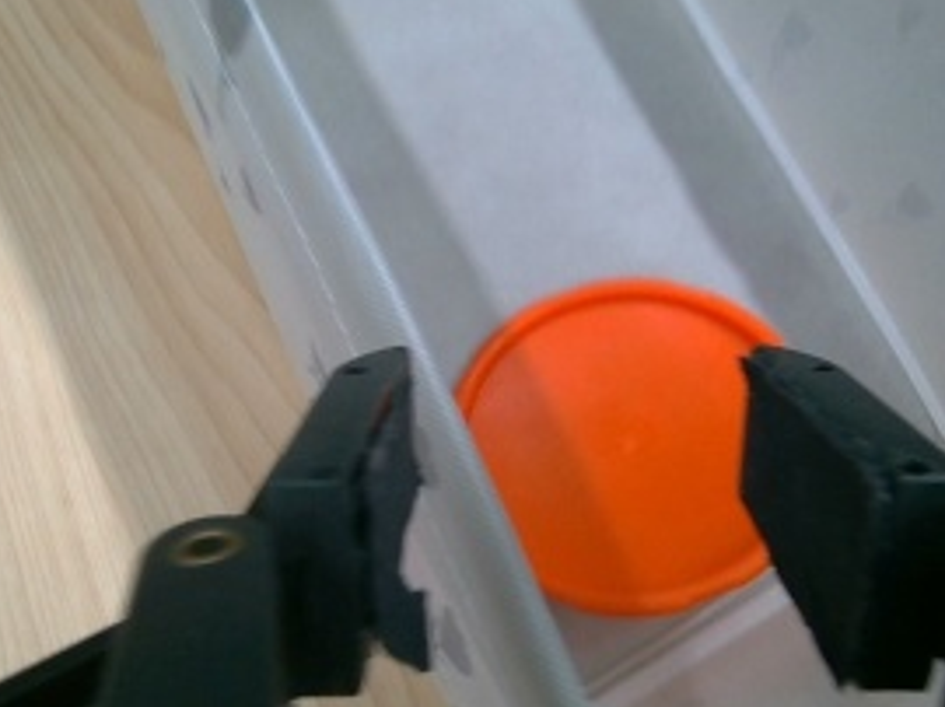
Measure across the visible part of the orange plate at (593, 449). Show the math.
Physical size ≈ 13.9 cm
Opposite edges: (607, 610), (623, 281)
Apparent size = √((623 − 607)² + (610 − 281)²) = 329 px
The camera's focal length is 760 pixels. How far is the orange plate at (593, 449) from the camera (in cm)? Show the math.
Distance from the camera = focal length × physical size / apparent size = 760 × 13.9 / 329 = 32.1 cm
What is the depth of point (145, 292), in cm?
31.6
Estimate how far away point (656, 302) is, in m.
0.342
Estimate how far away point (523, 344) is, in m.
0.329
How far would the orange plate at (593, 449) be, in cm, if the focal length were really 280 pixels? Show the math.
Distance from the camera = focal length × physical size / apparent size = 280 × 13.9 / 329 = 11.8 cm
